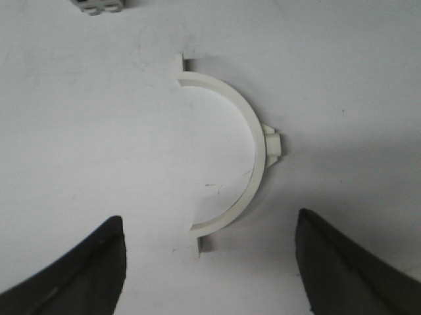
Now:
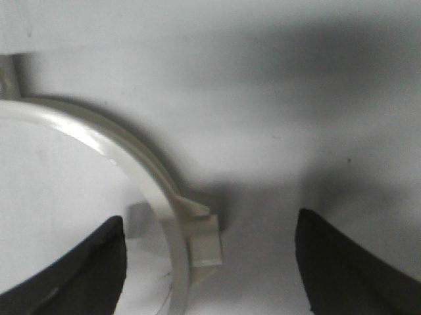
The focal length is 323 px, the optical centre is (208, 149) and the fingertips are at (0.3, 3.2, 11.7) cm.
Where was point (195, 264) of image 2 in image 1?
[268, 151]
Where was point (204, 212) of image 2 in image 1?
[272, 132]
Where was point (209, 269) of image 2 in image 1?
[274, 157]
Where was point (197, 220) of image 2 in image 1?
[269, 134]
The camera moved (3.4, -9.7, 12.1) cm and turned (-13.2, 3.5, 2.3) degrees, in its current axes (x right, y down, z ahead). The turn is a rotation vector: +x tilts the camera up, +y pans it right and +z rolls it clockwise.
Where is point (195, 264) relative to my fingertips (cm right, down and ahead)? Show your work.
Match in image 1: (268, 151)
Lens distortion: small
Without the rotation = (268, 151) rotated by (13.2, -3.5, -2.3) degrees = (248, 74)
Disparity in y = 74 - 264 = -190 px
Pixels from centre = 74 - 149 = -75 px
Depth = (focal length × move down - pixels from centre × move ahead) / disparity = (323 × (-9.7) - (-75) × 12.1) / (-190) = (-3133.1 - (-907.5)) / (-190) = -2225.6 / (-190) = 11.7 cm
Right of the camera = (x - centre x) × depth / focal length = (195 - 208) × 11.7 / 323 = -0.5 cm
Down from the camera = (y - centre y) × depth / focal length = (264 - 149) × 11.7 / 323 = 4.2 cm
From the fingertips = (right, down, depth) - fingertips = (-0.5, 4.2, 11.7) - (0.3, 3.2, 11.7) = (-0.8, 1.0, 0.0) cm
Between the fingers? yes
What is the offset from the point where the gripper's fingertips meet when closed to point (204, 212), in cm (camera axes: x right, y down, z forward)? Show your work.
Match in image 1: (272, 132)
Lens distortion: small
Without the rotation = (272, 132) rotated by (13.2, -3.5, -2.3) degrees = (252, 53)
Disparity in y = 53 - 212 = -159 px
Pixels from centre = 53 - 149 = -96 px
Depth = (focal length × move down - pixels from centre × move ahead) / disparity = (323 × (-9.7) - (-96) × 12.1) / (-159) = (-3133.1 - (-1161.6)) / (-159) = -1971.5 / (-159) = 12.4 cm
Right of the camera = (x - centre x) × depth / focal length = (204 - 208) × 12.4 / 323 = -0.2 cm
Down from the camera = (y - centre y) × depth / focal length = (212 - 149) × 12.4 / 323 = 2.4 cm
From the fingertips = (right, down, depth) - fingertips = (-0.2, 2.4, 12.4) - (0.3, 3.2, 11.7) = (-0.5, -0.8, 0.7) cm
Between the fingers? maybe
